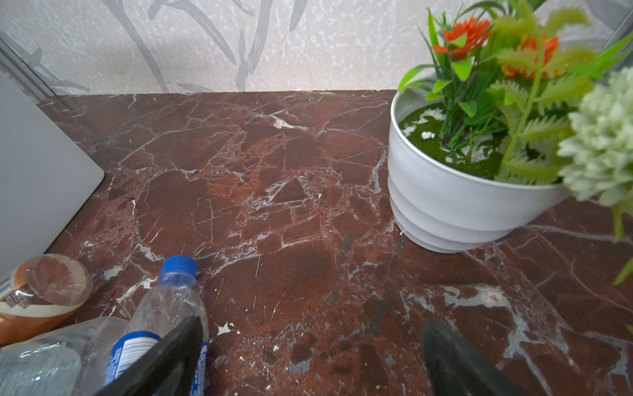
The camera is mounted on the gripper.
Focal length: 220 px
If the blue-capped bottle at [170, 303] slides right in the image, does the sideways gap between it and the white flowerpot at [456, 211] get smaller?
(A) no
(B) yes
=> (B)
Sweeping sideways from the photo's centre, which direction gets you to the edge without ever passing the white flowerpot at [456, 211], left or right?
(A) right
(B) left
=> (B)
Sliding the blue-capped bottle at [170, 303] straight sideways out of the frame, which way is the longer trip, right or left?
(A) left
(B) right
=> (B)
